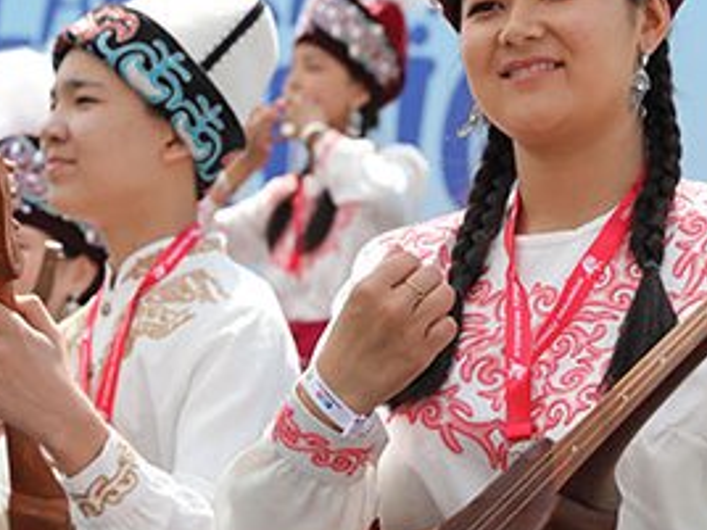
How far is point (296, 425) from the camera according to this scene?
181 cm

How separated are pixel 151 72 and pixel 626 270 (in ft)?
3.63

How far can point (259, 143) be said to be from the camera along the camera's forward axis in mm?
4799

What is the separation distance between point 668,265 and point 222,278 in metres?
0.98

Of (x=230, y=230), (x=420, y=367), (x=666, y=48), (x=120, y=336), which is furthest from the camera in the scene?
(x=230, y=230)

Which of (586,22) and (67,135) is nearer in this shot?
(586,22)

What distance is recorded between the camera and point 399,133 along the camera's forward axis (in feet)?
20.0

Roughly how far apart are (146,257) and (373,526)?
0.93 meters

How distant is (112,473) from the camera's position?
225cm

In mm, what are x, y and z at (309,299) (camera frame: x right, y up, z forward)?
(-104, -82, 4782)

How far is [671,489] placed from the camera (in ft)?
5.94

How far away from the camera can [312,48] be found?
5088 mm

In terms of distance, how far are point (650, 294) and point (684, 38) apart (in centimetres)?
394

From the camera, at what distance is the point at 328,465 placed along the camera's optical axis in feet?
5.92

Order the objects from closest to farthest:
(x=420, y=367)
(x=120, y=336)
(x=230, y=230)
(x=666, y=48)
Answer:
(x=420, y=367) → (x=666, y=48) → (x=120, y=336) → (x=230, y=230)

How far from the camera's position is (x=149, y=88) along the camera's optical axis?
2.84m

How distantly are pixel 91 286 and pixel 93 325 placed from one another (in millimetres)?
1165

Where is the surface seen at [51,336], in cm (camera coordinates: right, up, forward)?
(-34, -8, 226)

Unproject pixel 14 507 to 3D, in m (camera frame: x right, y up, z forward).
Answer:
(-0.42, -0.30, 2.49)

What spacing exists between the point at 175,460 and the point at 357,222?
2.29 metres

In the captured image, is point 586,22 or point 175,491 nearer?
point 586,22

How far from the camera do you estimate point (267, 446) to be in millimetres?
1848

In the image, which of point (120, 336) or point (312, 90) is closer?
point (120, 336)
